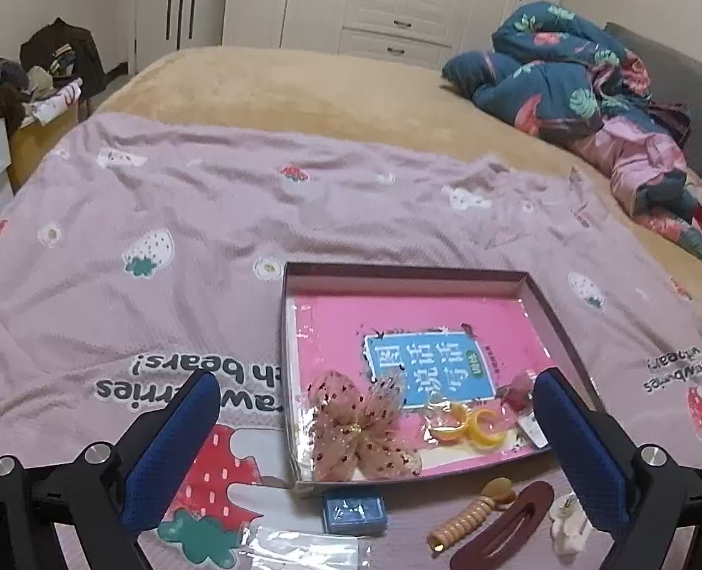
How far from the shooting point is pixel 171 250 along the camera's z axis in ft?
1.324

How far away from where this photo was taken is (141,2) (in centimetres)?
209.9

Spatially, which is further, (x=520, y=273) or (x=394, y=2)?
(x=394, y=2)

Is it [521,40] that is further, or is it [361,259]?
[521,40]

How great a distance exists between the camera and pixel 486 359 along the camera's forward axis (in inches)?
15.15

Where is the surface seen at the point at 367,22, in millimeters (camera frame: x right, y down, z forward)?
(84, -1740, 2130)

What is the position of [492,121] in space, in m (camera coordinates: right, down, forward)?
(0.455, -0.531, 1.111)

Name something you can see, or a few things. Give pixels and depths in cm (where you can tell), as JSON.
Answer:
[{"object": "shallow tray", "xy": [409, 274], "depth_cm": 42.7}, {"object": "spiral tie", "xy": [463, 524]}, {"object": "bow", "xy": [359, 437], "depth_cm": 28.1}, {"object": "pink blanket", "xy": [137, 221], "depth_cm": 42.8}]

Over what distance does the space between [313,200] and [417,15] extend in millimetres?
2388

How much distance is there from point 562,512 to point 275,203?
0.487 metres

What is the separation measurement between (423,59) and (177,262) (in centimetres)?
260.4

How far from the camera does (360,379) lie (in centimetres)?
34.5

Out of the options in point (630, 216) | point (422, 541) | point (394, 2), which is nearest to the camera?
point (422, 541)

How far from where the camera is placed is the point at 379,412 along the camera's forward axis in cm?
29.7

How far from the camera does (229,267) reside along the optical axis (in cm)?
40.6

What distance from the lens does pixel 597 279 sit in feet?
1.677

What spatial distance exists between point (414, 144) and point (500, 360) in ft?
1.871

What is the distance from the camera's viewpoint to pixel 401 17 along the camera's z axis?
2.128 meters
